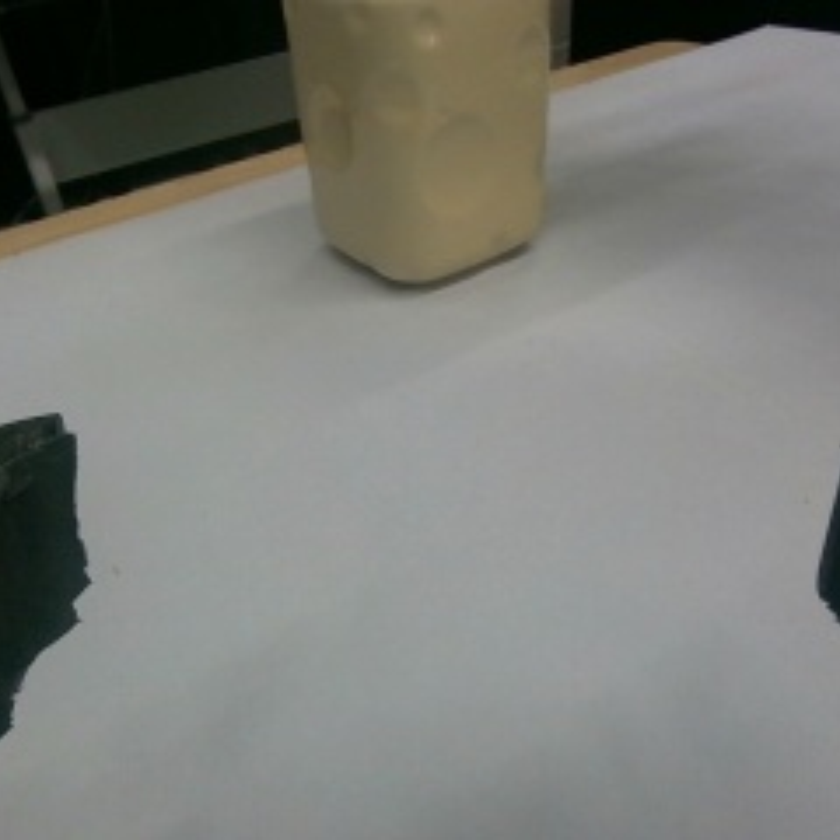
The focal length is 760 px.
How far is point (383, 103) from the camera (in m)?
0.270
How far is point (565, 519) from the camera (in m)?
0.209
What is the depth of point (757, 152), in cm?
40.6
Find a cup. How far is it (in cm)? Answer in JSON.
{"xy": [432, 134], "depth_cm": 27.6}
